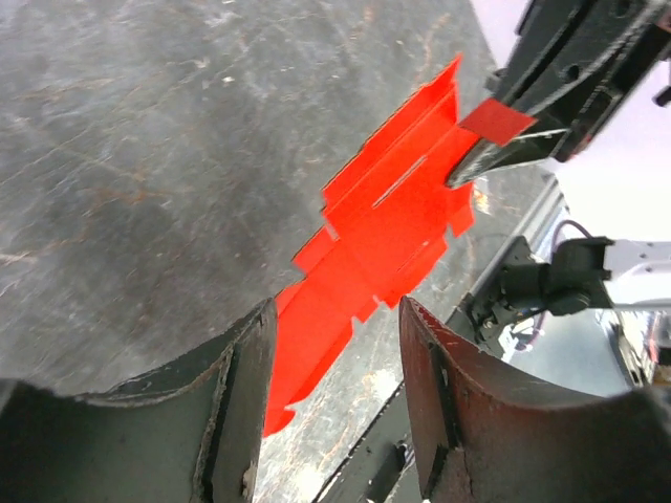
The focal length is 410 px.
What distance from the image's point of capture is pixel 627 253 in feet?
1.505

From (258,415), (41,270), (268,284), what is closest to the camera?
(258,415)

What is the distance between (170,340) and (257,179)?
0.504 ft

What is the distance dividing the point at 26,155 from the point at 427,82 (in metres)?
0.462

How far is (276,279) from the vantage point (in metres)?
0.367

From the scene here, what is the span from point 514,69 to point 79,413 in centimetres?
24.3

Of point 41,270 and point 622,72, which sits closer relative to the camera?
point 622,72

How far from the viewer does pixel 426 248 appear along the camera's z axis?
30.0 centimetres

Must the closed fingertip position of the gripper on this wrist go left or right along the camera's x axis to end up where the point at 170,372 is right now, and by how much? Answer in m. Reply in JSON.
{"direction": "left", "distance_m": 0.032}

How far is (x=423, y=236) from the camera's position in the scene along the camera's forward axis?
0.893ft

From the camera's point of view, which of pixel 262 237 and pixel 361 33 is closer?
pixel 262 237

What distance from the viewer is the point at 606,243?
18.96 inches

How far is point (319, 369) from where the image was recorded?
10.98 inches

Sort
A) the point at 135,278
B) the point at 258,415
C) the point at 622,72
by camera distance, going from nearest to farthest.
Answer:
1. the point at 258,415
2. the point at 622,72
3. the point at 135,278

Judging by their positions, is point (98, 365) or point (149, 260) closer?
point (98, 365)

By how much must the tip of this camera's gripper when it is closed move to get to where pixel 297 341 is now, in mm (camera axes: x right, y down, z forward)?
(-23, 31, 87)

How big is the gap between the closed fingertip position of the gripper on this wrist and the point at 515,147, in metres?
0.159

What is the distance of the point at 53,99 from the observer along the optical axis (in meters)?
0.275

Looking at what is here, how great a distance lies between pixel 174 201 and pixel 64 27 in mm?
138

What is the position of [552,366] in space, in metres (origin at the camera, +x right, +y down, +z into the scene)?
(0.345, 0.187, 0.671)

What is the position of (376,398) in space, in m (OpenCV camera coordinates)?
(0.036, 0.152, 0.425)

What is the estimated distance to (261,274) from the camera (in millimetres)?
358

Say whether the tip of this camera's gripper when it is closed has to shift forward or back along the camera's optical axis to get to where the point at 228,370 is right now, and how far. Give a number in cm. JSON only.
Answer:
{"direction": "back", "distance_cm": 6.4}

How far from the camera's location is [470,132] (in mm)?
211

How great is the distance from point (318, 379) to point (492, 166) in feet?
0.595

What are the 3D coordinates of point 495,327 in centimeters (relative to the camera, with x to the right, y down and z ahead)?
(21.0, 10.3, 56.1)

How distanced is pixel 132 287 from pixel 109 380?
64mm
